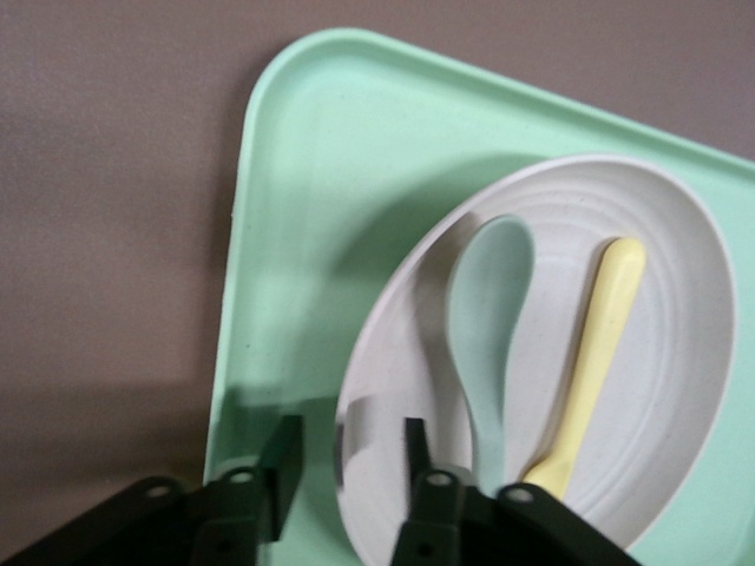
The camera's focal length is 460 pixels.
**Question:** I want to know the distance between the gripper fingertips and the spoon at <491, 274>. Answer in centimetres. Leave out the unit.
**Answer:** 8.3

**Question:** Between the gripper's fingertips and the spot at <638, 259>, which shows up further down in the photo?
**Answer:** The gripper's fingertips

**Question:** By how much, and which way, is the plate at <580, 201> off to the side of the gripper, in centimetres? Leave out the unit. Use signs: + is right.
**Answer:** 9.1

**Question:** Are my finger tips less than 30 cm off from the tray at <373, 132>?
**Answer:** Yes

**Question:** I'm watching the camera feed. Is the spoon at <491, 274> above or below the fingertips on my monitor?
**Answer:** Above

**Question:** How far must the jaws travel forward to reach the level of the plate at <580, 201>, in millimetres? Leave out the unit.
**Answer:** 29

